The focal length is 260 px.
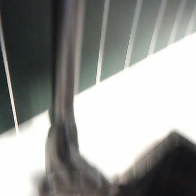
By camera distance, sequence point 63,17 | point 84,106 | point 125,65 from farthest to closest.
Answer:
point 125,65
point 84,106
point 63,17

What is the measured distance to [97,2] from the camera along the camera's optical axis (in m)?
0.351

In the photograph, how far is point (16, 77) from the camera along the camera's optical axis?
318 mm

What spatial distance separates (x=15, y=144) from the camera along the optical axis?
35.4 cm

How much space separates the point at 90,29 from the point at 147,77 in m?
0.235

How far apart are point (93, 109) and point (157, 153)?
137mm

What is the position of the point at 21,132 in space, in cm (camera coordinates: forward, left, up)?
(35.7, 10.4, -4.7)

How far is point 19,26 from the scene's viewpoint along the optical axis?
28.7cm

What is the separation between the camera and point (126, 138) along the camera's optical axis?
44.0 centimetres

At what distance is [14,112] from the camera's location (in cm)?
34.4

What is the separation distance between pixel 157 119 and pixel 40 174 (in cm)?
23.8

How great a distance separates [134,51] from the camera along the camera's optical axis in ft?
1.613

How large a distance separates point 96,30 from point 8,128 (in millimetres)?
184

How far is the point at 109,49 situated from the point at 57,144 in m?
0.197

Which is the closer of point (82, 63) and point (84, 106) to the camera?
point (82, 63)

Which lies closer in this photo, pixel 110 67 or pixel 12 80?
pixel 12 80

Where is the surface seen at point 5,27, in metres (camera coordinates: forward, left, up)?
(0.276, 0.095, 0.072)

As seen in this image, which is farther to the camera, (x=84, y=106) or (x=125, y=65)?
(x=125, y=65)

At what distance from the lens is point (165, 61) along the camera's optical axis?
58.6 cm

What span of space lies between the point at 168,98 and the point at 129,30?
0.178 meters

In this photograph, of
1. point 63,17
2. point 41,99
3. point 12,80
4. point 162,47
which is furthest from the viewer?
point 162,47

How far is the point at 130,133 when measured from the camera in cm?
44.9

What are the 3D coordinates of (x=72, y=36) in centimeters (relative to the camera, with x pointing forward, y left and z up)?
(22.2, 2.1, 5.3)
